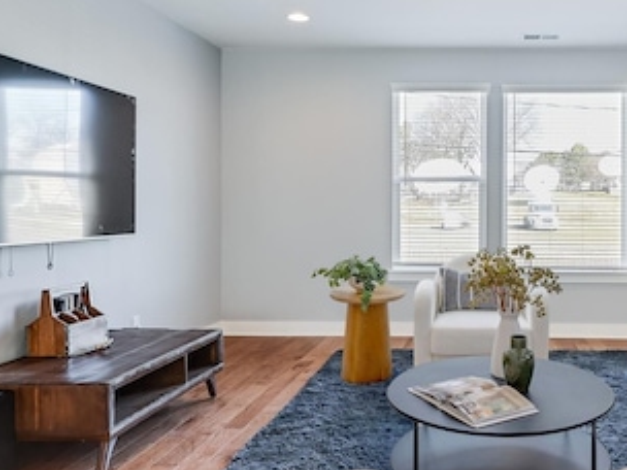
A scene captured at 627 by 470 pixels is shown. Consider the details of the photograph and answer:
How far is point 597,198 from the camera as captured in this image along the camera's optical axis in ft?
16.0

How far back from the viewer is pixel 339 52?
5.39 m

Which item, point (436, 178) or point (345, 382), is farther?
point (436, 178)

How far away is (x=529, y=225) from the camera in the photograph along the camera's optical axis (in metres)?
5.04

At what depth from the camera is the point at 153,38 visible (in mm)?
4654

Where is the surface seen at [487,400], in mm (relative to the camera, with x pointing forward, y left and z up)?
(2192, -662, -629)

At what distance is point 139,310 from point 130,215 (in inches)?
28.4

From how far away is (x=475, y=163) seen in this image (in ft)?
16.9

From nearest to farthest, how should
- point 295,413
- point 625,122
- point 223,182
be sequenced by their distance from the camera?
point 295,413 < point 625,122 < point 223,182

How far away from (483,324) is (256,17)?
281 centimetres

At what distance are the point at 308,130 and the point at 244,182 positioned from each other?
2.46ft

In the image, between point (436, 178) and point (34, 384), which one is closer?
point (34, 384)

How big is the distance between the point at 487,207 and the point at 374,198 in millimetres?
1016

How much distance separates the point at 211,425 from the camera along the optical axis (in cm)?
350

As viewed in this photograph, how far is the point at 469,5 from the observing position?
3949mm

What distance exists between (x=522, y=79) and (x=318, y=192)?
6.83ft

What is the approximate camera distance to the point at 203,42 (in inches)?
212

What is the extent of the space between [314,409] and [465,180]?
2550 mm

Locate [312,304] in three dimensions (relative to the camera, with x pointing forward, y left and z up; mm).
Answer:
(5536, -32, -617)

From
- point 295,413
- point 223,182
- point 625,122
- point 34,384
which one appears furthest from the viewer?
point 223,182

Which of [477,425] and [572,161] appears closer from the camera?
[477,425]

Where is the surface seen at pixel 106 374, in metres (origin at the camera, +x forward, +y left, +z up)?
(3.06, 0.91, -0.64)

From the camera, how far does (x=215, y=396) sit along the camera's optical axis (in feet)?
13.1
